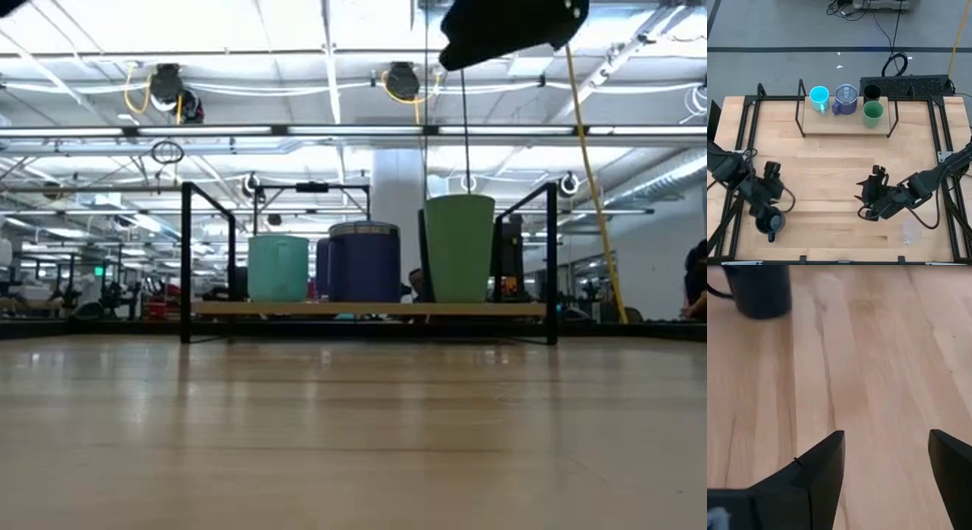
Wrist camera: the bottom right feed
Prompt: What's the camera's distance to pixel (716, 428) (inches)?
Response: 11.2 in

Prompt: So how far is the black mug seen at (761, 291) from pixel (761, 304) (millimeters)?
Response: 21 mm

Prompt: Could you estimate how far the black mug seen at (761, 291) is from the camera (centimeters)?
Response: 33.9 cm

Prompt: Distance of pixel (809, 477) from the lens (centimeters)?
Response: 6.4 cm

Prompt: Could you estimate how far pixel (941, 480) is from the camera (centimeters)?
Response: 8.8 cm

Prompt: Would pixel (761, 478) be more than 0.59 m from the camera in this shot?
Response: no

